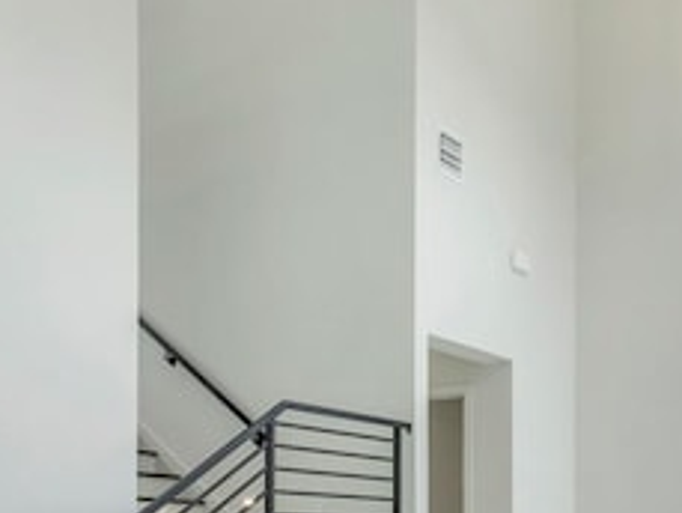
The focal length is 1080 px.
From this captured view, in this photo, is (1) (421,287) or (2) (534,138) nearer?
(1) (421,287)

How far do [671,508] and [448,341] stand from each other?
1955 mm

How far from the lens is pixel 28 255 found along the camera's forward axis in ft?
18.6

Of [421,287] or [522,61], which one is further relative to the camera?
[522,61]

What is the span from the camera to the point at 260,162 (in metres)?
7.20

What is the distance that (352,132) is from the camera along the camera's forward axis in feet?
21.9

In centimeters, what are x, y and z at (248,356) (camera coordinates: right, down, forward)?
(-56, 64, 697)

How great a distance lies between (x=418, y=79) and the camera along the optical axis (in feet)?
21.1

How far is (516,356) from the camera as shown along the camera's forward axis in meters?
6.92

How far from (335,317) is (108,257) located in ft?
4.34

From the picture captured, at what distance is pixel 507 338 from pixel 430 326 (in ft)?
2.68

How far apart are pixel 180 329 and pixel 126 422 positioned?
1.52m

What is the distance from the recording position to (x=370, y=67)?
6670 millimetres

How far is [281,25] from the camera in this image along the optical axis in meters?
7.31

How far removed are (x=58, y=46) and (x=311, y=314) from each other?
1.99 meters

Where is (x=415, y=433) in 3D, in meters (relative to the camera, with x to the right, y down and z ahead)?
(0.42, 1.00, 6.02)

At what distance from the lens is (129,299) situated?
6066 millimetres

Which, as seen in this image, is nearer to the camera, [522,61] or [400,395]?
[400,395]

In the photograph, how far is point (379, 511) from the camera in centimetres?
622

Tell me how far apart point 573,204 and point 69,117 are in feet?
11.5

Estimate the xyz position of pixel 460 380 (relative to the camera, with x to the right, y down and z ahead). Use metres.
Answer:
(0.79, 0.82, 7.09)
